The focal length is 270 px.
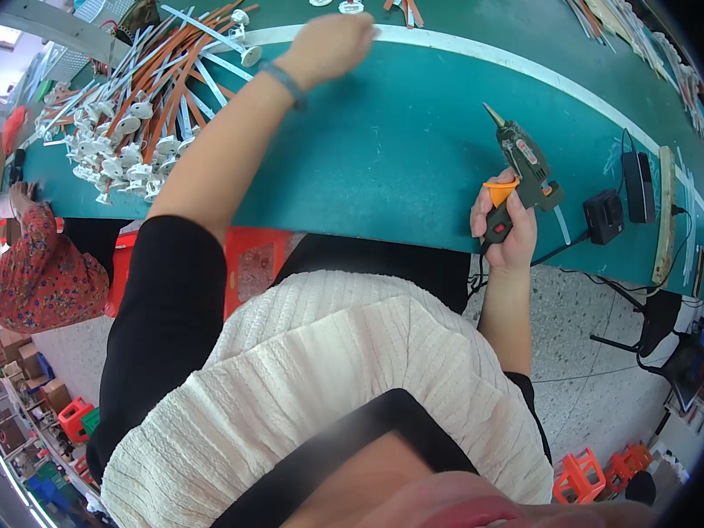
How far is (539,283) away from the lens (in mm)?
1011

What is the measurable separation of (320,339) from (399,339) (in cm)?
7.3

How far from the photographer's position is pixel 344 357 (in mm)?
183

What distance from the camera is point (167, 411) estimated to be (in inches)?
4.13

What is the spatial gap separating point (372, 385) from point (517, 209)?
0.721 feet

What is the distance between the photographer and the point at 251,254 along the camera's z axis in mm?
1114

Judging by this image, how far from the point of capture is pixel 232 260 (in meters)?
0.679

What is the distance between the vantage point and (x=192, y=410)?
0.375 ft

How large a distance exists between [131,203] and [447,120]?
548 mm

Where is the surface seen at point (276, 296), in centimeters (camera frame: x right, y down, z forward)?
(-6.0, 2.6, 21.1)

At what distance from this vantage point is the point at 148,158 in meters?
0.266

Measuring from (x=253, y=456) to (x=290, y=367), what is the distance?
0.211 ft

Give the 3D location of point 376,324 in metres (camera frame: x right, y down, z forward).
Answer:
(0.021, 0.051, 0.226)

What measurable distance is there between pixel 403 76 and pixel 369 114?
8.1 centimetres

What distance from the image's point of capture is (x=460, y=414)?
17.7 centimetres

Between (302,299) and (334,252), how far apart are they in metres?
0.316

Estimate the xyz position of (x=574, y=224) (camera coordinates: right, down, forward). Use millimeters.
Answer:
(339, -59, 302)

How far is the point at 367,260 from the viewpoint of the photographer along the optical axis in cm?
52.5
